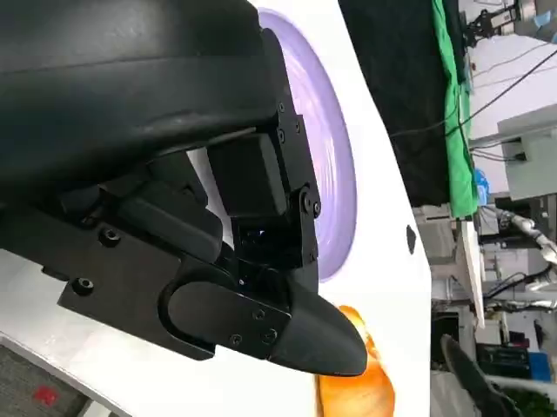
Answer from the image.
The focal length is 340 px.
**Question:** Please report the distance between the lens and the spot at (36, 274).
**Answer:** 118 millimeters, roughly.

